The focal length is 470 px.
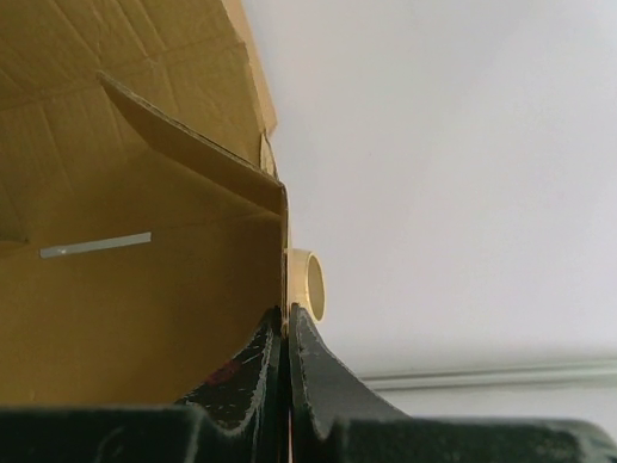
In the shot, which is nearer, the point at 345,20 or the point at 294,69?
the point at 345,20

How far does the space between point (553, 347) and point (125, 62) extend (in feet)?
2.52

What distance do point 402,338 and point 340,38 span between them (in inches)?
18.71

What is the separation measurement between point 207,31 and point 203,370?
4.92 inches

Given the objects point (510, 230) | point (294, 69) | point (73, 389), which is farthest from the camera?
point (510, 230)

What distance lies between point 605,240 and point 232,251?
619 millimetres

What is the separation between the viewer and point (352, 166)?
2.076 feet

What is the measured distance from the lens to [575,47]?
521mm

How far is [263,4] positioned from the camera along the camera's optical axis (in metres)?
0.55

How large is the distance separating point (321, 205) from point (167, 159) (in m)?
0.49

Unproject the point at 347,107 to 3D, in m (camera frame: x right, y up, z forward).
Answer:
(0.049, 0.154, 0.594)

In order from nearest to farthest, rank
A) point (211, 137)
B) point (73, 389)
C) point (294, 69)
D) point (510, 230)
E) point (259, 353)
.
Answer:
point (259, 353) → point (211, 137) → point (73, 389) → point (294, 69) → point (510, 230)

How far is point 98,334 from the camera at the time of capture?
0.20 m

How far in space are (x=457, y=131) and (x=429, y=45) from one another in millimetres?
110

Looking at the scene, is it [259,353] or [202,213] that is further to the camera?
[202,213]

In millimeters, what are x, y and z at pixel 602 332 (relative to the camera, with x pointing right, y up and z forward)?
(446, -153, 707)

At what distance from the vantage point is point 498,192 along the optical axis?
62.0cm

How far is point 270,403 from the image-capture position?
75mm

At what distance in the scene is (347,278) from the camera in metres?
0.73

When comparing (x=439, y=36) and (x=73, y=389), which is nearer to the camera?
(x=73, y=389)

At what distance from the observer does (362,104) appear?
1.931 ft

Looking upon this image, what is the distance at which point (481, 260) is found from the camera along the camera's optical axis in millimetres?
678

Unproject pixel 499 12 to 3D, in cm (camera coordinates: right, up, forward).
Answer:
(20.6, 23.6, 51.5)
